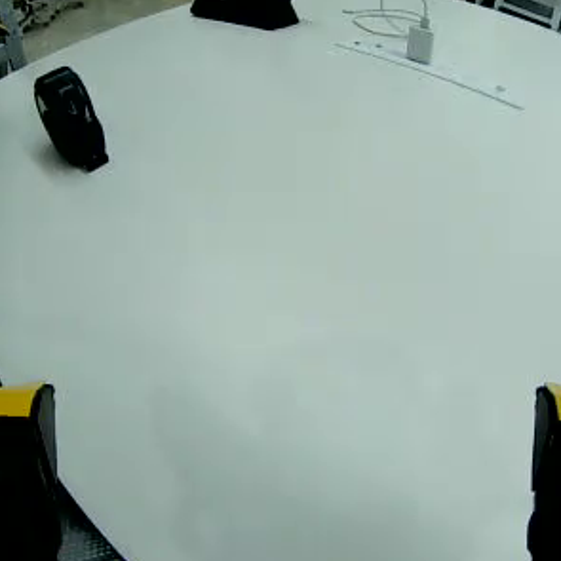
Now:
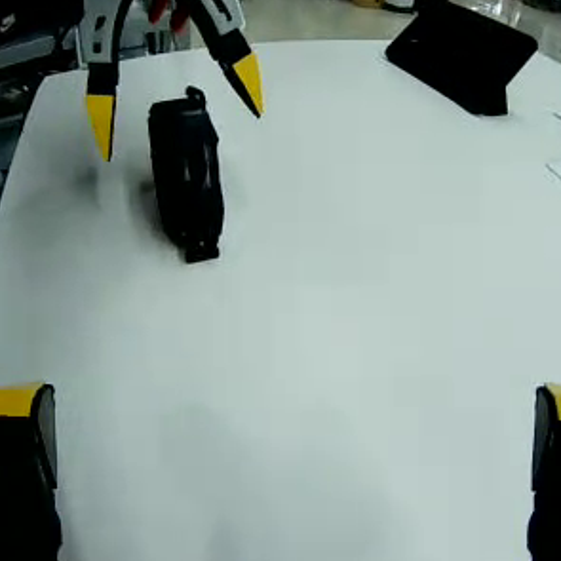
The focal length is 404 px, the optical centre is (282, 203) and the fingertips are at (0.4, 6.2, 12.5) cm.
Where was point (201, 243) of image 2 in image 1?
[94, 156]
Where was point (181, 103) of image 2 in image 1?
[56, 71]
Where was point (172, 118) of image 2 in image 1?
[52, 84]
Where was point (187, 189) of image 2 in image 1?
[76, 121]
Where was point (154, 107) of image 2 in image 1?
[37, 81]
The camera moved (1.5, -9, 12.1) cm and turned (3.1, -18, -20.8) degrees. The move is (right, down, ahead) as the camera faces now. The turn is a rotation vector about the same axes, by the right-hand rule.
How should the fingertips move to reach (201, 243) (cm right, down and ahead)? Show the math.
Same point in image 1: (94, 156)
Lens distortion: too large to triangulate
Depth by eye: about 27.3 cm
Right of the camera = (x - centre x) * depth / focal length = (201 - 282) * 27.3 / 404 = -5.5 cm
Down from the camera = (y - centre y) * depth / focal length = (243 - 203) * 27.3 / 404 = 2.7 cm
Offset = (right, down, depth) - fingertips = (-5.5, 2.7, 27.3) - (0.4, 6.2, 12.5) = (-5.9, -3.5, 14.8) cm
Between the fingers? no
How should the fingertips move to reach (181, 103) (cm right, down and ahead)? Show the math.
Same point in image 1: (56, 71)
Lens distortion: too large to triangulate
Depth by eye: about 27.5 cm
Right of the camera: about -7.2 cm
Down from the camera: about -7.1 cm
Offset = (right, down, depth) - fingertips = (-7.2, -7.1, 27.5) - (0.4, 6.2, 12.5) = (-7.6, -13.3, 15.0) cm
Between the fingers? no
